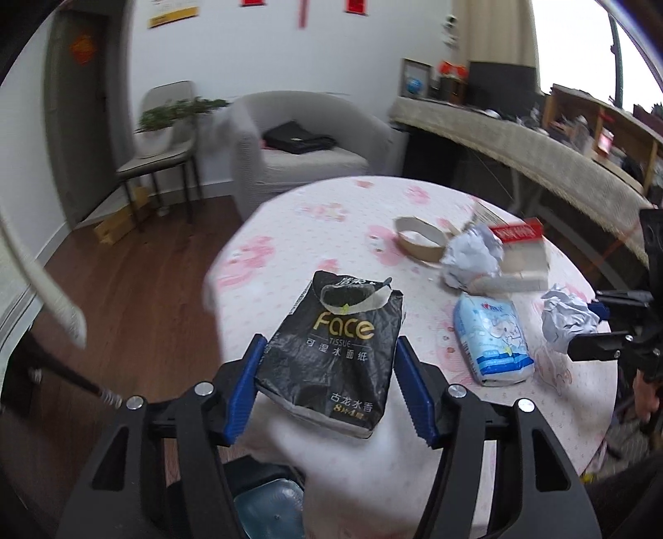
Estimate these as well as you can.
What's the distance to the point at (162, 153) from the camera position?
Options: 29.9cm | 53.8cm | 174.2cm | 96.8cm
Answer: 96.8cm
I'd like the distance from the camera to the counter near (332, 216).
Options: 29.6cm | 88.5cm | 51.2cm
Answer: 29.6cm
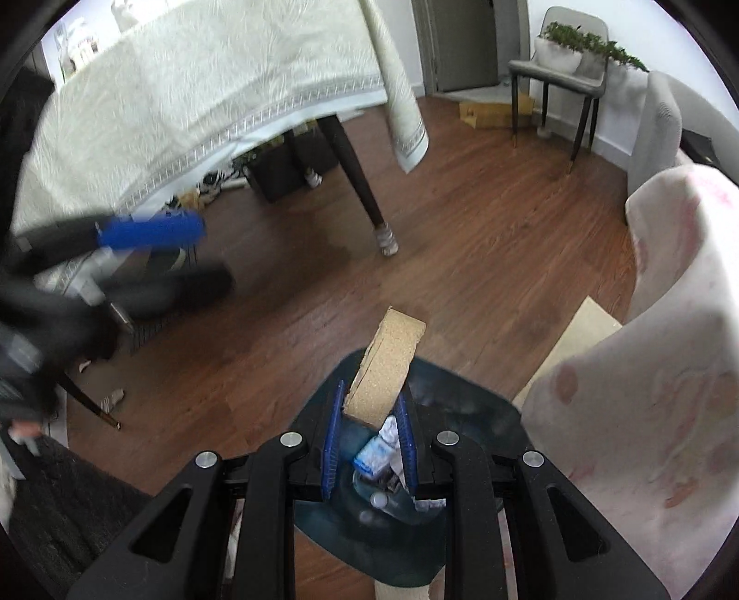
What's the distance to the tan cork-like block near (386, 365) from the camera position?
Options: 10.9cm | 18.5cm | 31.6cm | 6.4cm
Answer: 10.9cm
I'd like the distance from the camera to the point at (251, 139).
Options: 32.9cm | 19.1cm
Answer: 32.9cm
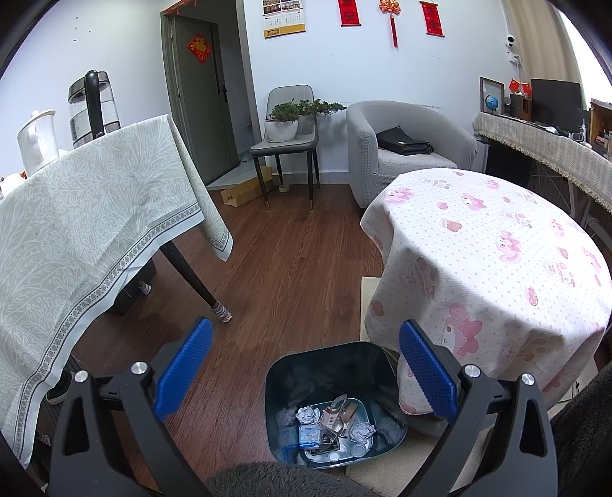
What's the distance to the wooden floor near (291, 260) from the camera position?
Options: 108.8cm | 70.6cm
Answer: 108.8cm
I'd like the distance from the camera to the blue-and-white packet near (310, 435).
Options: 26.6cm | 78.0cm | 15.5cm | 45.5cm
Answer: 45.5cm
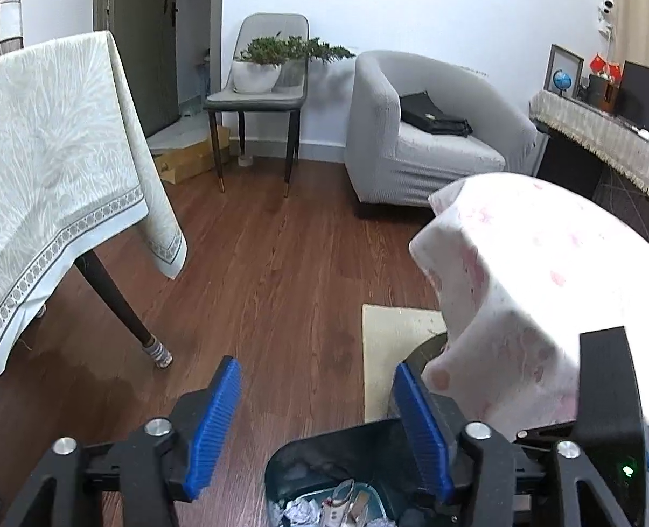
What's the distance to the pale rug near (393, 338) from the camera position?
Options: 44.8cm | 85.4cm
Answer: 85.4cm
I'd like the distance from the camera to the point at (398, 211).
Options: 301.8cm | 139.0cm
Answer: 139.0cm
